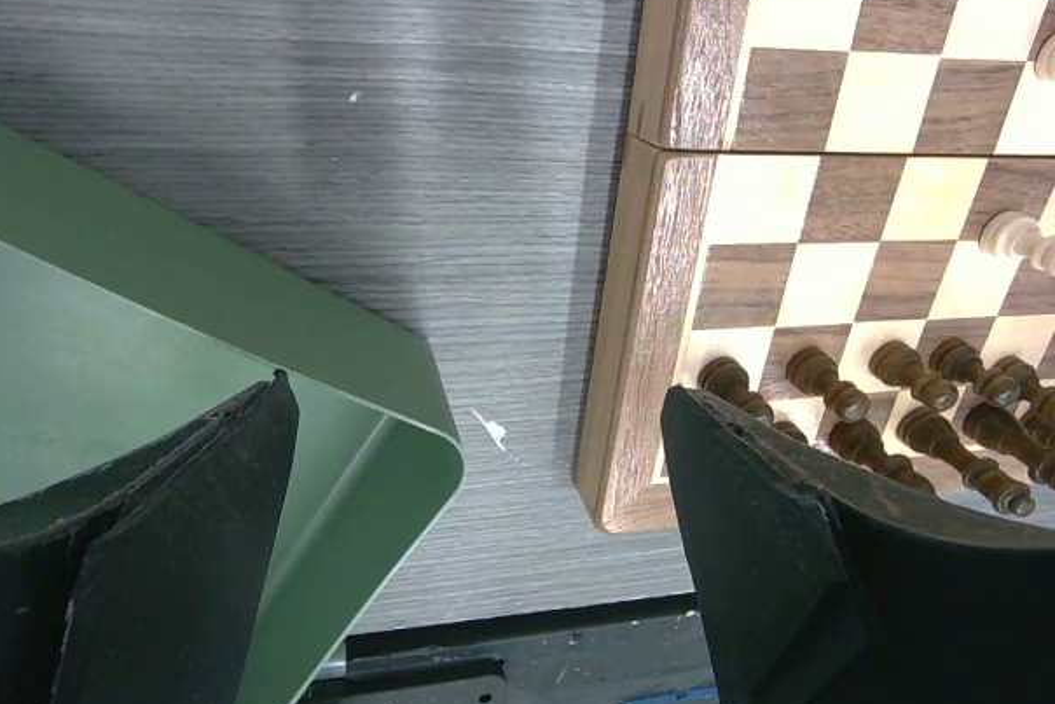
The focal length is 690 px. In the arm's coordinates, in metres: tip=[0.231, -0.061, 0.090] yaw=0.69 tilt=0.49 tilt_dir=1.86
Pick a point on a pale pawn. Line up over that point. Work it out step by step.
Pale pawn: pixel (1013, 234)
Where the gripper would land: (433, 270)
Error right in the picture ~ 0.184 m
Error up in the picture ~ 0.012 m
Picture right, in the arm's axes = (cos(yaw), sin(yaw)) = (cos(0.69), sin(0.69)) = (0.771, 0.637)
Picture up, in the arm's axes = (-sin(yaw), cos(yaw)) = (-0.637, 0.771)
Move = error right * picture right + error up * picture up = 0.184 * (0.771, 0.637) + 0.012 * (-0.637, 0.771) = (0.134, 0.126) m
Target = tip + move = (0.231, -0.061) + (0.134, 0.126) = (0.365, 0.065) m
Length of the move = sqrt(0.134**2 + 0.126**2) = 0.184 m
Already lined up (within 0.02 m)? 0.184 >= 0.02, so no
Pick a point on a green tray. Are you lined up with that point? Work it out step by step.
Green tray: pixel (109, 318)
Where the gripper would land: (433, 270)
Error right in the picture ~ -0.098 m
Error up in the picture ~ -0.009 m
Picture right, in the arm's axes = (cos(yaw), sin(yaw)) = (cos(0.69), sin(0.69)) = (0.771, 0.637)
Picture up, in the arm's axes = (-sin(yaw), cos(yaw)) = (-0.637, 0.771)
Move = error right * picture right + error up * picture up = -0.098 * (0.771, 0.637) + (-0.009) * (-0.637, 0.771) = (-0.070, -0.069) m
Target = tip + move = (0.231, -0.061) + (-0.070, -0.069) = (0.161, -0.130) m
Length of the move = sqrt((-0.070)**2 + (-0.069)**2) = 0.098 m
Lined up (within 0.02 m)? 0.098 >= 0.02, so no
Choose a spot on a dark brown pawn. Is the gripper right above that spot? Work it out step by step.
Dark brown pawn: pixel (956, 360)
Where the gripper would land: (433, 270)
Error right in the picture ~ 0.180 m
Error up in the picture ~ -0.036 m
Picture right, in the arm's axes = (cos(yaw), sin(yaw)) = (cos(0.69), sin(0.69)) = (0.771, 0.637)
Picture up, in the arm's axes = (-sin(yaw), cos(yaw)) = (-0.637, 0.771)
Move = error right * picture right + error up * picture up = 0.180 * (0.771, 0.637) + (-0.036) * (-0.637, 0.771) = (0.162, 0.087) m
Target = tip + move = (0.231, -0.061) + (0.162, 0.087) = (0.393, 0.026) m
Length of the move = sqrt(0.162**2 + 0.087**2) = 0.184 m
Lined up (within 0.02 m)? 0.184 >= 0.02, so no
